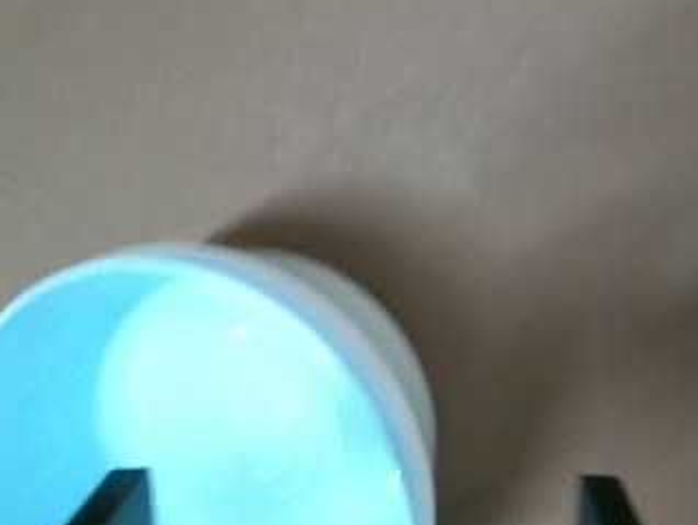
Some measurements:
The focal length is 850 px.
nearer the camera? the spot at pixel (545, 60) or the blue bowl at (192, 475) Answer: the spot at pixel (545, 60)
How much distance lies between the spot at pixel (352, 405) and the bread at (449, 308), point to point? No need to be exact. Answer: I don't see the bread anywhere in the frame.
